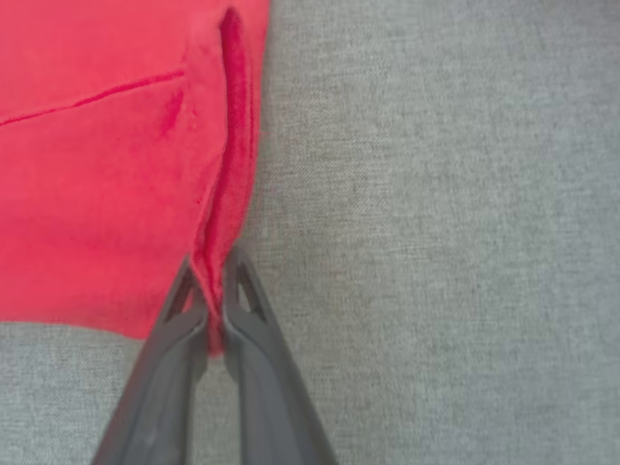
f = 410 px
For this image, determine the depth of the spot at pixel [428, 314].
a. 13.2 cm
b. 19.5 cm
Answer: a.
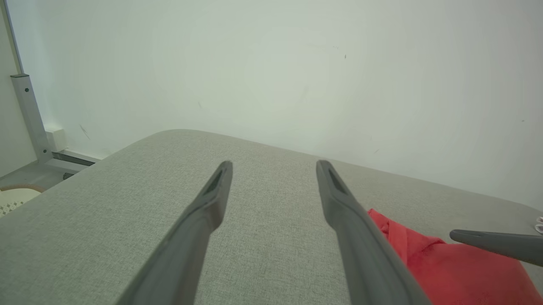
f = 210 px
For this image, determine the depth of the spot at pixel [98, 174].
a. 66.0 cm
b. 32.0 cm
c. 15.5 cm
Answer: b.
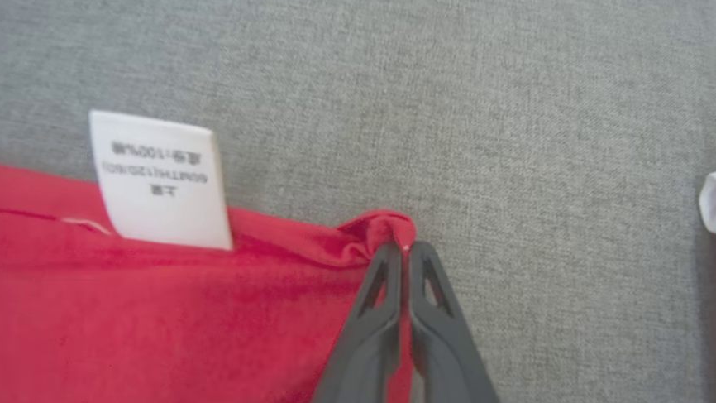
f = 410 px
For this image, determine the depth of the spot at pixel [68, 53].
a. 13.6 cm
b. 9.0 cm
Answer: a.
